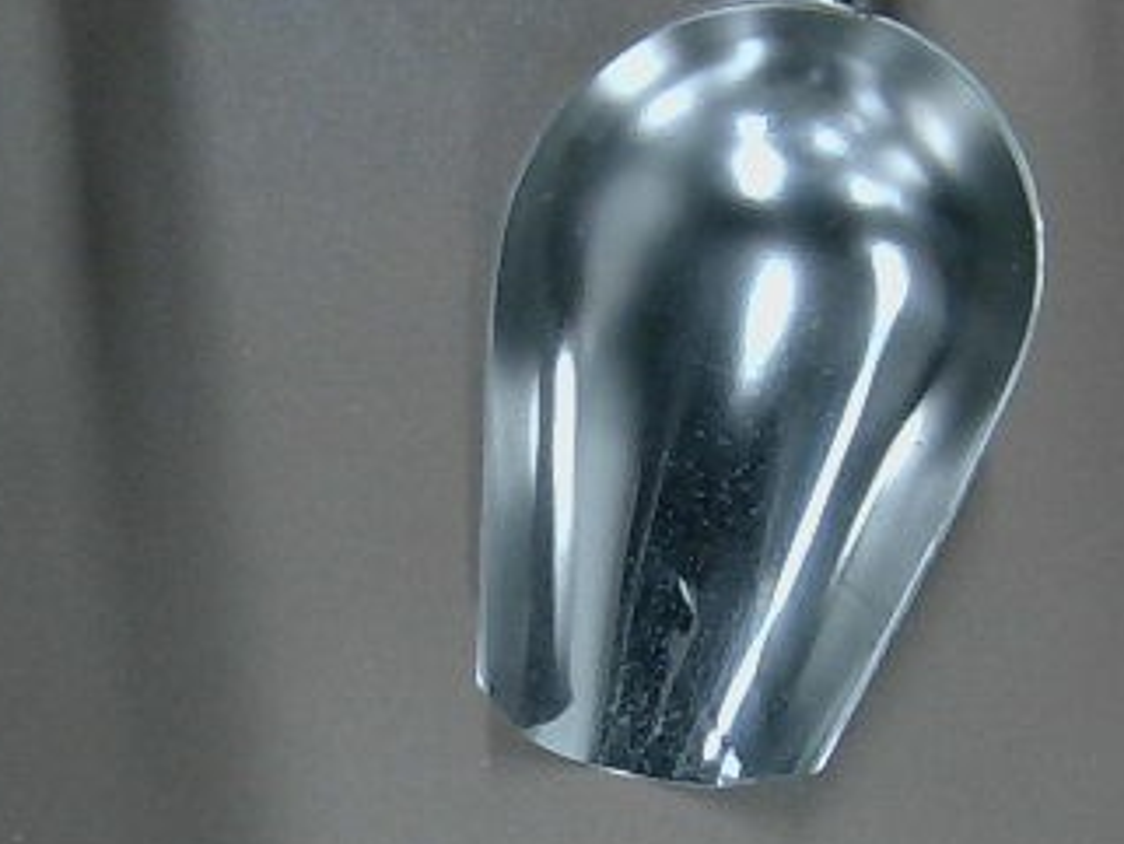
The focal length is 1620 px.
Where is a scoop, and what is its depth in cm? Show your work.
Pixel: (754, 422)
Endpoints: (500, 257), (1028, 345)
Size in the image = √((1028 − 500)² + (345 − 257)²) = 535 px
Actual size ≈ 10.0 cm
Distance from the camera = focal length × actual size ÷ size in the image = 1620 × 10.0 ÷ 535 = 30.3 cm
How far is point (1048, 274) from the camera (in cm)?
32.8
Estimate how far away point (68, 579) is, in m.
0.33
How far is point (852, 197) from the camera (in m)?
0.30
